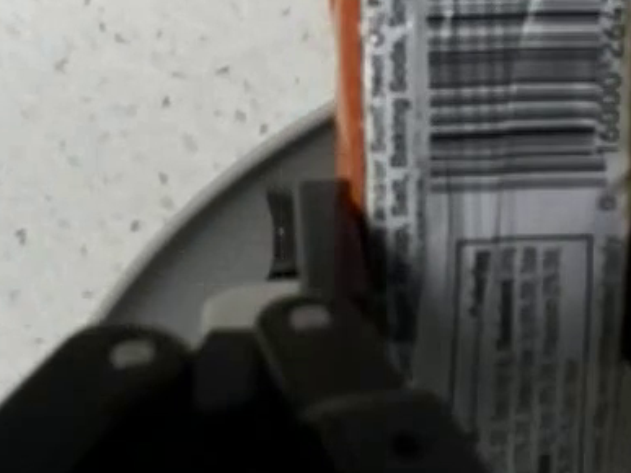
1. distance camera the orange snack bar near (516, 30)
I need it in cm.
Approximately 15.0 cm.
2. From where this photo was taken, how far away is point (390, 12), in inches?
Approximately 5.9 in.
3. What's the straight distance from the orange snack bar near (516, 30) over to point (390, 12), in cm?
Approximately 1.6 cm.
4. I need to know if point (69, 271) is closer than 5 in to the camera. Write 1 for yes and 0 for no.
0
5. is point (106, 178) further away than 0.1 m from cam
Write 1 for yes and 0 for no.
1
